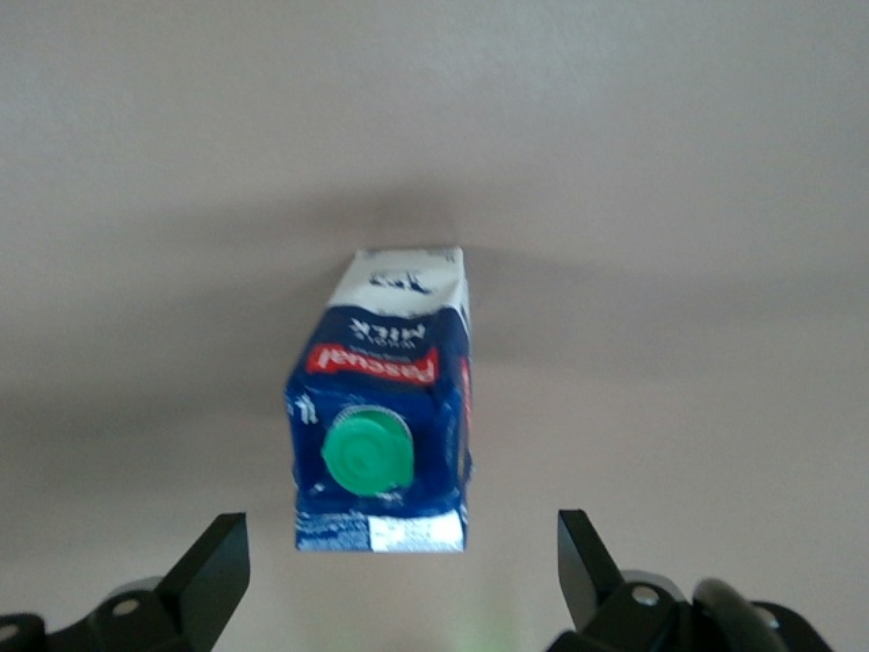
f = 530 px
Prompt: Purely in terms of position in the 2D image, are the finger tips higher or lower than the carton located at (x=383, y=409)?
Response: In the 2D image, the finger tips appear lower than the carton located at (x=383, y=409).

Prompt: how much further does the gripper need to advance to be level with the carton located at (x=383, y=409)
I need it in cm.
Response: 4 centimeters.

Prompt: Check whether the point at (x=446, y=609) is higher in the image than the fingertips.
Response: No.

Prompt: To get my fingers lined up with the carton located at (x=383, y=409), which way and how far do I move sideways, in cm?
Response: Left 1 centimeter.

